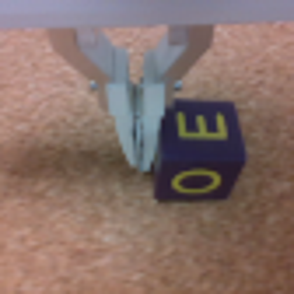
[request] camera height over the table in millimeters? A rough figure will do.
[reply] 156 mm
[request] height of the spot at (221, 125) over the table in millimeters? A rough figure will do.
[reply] 39 mm
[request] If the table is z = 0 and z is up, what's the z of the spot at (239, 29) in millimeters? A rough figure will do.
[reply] 0 mm
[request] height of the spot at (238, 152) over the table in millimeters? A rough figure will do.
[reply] 37 mm
